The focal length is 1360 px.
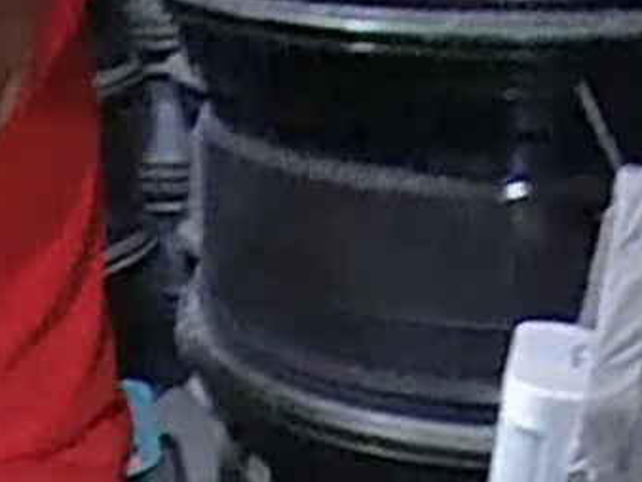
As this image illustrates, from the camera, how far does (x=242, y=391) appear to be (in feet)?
3.517

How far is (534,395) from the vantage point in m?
0.655

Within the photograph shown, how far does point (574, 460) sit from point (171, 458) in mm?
837

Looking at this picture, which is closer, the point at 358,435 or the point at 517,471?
the point at 517,471

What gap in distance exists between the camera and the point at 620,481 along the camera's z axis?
0.652 metres

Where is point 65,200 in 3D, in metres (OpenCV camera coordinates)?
(-0.160, -0.025, 0.855)

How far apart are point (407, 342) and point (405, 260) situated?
0.247ft

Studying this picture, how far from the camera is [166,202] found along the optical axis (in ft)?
5.931

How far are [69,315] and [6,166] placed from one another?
0.522 feet

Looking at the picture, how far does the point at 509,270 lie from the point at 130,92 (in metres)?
0.772

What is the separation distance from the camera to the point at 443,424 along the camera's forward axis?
3.024 feet

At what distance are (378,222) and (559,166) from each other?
12.9 cm

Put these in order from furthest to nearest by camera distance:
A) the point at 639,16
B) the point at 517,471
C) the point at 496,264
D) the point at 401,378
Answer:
the point at 496,264 > the point at 401,378 > the point at 639,16 > the point at 517,471

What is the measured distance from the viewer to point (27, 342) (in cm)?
87.0

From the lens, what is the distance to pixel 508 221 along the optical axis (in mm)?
981

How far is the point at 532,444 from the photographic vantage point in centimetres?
65.9

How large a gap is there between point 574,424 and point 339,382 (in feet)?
1.016

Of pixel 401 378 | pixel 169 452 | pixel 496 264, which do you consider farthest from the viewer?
pixel 169 452

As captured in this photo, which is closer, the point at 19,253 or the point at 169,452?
the point at 19,253

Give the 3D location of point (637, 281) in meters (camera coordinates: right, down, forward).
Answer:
(0.158, 0.021, 0.680)

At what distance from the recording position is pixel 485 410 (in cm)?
91.5

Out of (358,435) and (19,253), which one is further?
(358,435)

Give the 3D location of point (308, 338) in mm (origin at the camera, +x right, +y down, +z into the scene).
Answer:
(-9, 71, 980)
